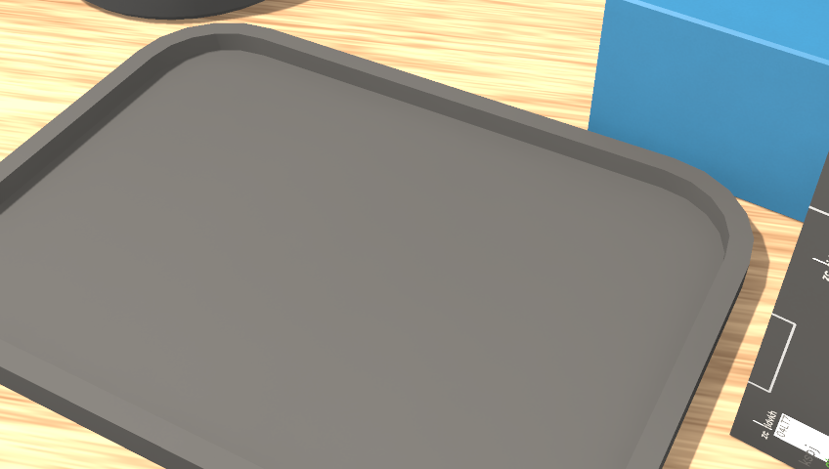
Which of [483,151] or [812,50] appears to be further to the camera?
[483,151]

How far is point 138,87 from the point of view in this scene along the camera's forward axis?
1.365 ft

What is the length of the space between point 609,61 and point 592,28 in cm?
8.6

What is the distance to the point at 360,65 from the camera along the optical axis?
16.24 inches

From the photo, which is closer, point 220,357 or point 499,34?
point 220,357

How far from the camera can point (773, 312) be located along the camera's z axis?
0.875 ft

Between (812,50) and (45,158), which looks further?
(45,158)

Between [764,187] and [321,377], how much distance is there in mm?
165

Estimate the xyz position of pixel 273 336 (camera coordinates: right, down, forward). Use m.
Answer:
(-0.043, 0.031, 0.327)

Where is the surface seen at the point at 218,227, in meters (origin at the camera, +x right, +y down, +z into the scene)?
(-0.066, -0.002, 0.361)

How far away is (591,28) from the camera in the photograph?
1.473ft

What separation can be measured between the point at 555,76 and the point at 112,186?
0.574 ft

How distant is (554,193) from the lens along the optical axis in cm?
37.2

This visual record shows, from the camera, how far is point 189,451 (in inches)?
11.37

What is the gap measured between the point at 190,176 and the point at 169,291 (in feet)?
0.180

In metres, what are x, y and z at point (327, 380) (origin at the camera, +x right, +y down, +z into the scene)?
(-0.025, 0.043, 0.316)

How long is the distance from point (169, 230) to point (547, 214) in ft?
0.419

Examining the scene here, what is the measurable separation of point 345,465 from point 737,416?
109 millimetres

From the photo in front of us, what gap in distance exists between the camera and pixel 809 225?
0.244 meters

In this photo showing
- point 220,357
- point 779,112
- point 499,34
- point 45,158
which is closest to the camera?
point 220,357

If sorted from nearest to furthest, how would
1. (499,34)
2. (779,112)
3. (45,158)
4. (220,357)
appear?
(220,357), (779,112), (45,158), (499,34)

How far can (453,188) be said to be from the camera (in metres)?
0.375

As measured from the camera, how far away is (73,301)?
1.109 feet
